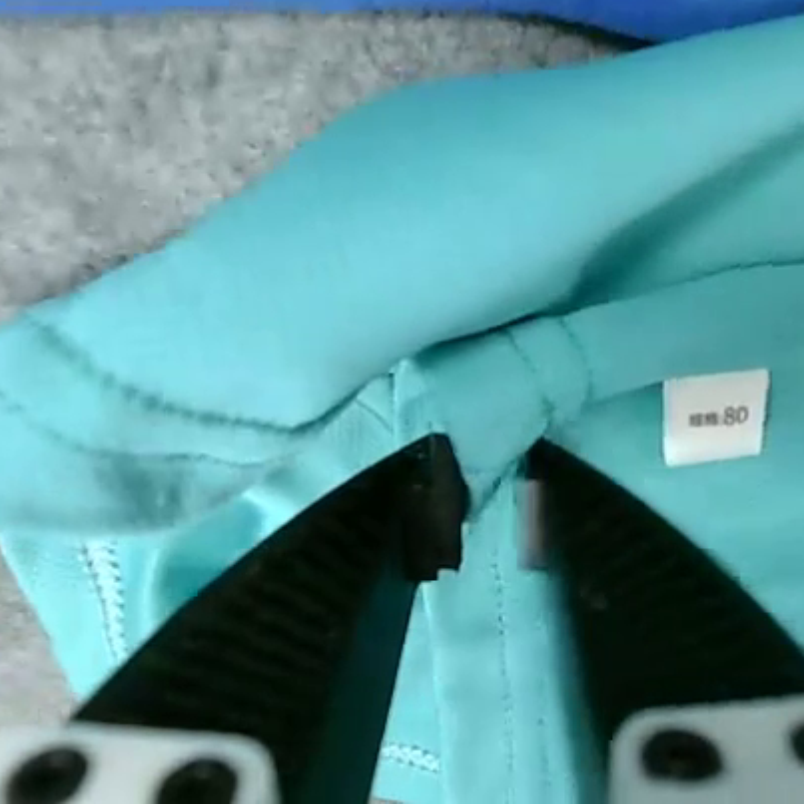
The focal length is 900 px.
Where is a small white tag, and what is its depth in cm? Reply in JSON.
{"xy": [713, 413], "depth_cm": 14.9}
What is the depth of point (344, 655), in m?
0.090
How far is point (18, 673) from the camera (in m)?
0.182
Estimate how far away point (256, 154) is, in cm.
14.0
